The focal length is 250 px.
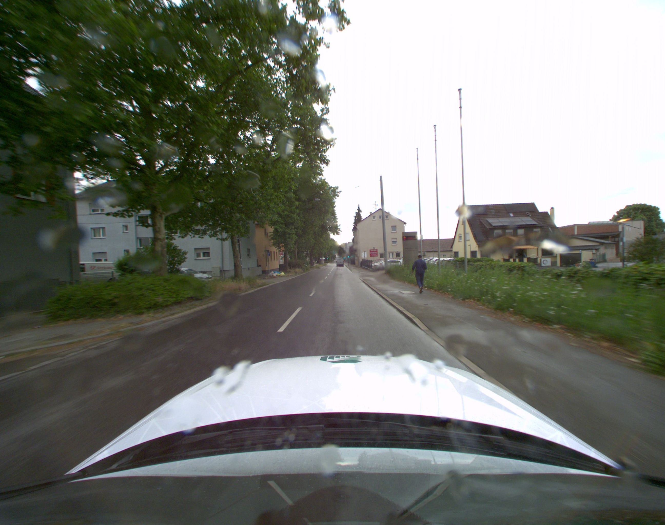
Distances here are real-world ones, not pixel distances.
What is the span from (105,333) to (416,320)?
6984 millimetres

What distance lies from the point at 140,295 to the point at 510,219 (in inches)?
1865

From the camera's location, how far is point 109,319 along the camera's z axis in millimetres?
6631

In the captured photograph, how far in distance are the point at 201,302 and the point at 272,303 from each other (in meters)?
2.56

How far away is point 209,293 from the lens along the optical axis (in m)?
9.83

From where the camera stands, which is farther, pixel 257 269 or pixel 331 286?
pixel 257 269

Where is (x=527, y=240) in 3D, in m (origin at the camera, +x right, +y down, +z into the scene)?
(29.09, -3.09, 37.99)

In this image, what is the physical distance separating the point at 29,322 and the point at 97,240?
80.1 ft

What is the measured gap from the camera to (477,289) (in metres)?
8.42

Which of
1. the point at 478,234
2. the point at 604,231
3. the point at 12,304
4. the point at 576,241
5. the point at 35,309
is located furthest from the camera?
the point at 604,231

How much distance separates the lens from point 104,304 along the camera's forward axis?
694 centimetres

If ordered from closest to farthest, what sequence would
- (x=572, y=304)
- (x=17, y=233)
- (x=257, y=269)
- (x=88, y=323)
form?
(x=572, y=304)
(x=88, y=323)
(x=17, y=233)
(x=257, y=269)

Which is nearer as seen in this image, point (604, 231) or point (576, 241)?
point (576, 241)

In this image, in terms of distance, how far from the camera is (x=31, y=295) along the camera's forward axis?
9.56m

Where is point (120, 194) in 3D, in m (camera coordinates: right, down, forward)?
(-7.10, -2.15, 8.14)

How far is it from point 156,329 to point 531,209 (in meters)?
52.2

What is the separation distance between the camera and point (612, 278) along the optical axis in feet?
25.0

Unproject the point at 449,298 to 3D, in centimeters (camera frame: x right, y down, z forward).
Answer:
(409, 132, 906)

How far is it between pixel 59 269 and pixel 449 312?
729 inches

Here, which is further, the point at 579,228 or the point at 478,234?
the point at 579,228

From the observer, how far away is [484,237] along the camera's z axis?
38453mm

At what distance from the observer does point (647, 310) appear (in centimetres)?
440

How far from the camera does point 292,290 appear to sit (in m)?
13.9
